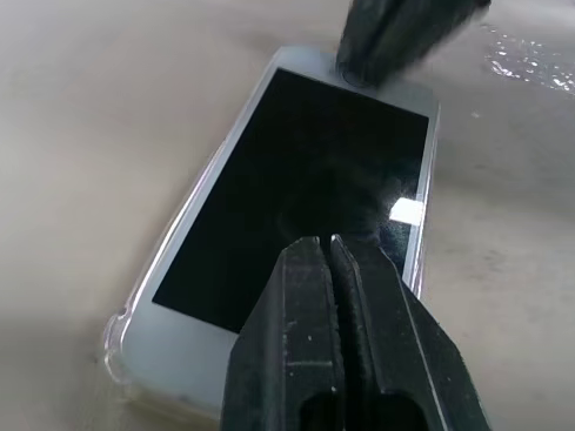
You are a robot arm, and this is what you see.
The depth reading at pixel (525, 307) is 11.3 cm.
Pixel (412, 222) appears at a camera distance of 12.0 cm.
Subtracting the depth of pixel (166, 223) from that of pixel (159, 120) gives 2.3 cm.
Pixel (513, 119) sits 16.9 cm from the camera.
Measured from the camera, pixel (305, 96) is 14.1 cm away.
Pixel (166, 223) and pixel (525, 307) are 8.9 cm apart.
